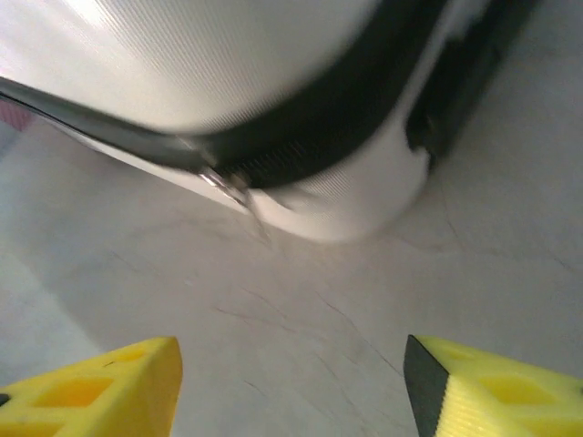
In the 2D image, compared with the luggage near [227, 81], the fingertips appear lower.
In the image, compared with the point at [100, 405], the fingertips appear higher.
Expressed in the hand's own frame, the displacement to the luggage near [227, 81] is 0.6 in to the left, 2.5 in up and 1.0 in forward.
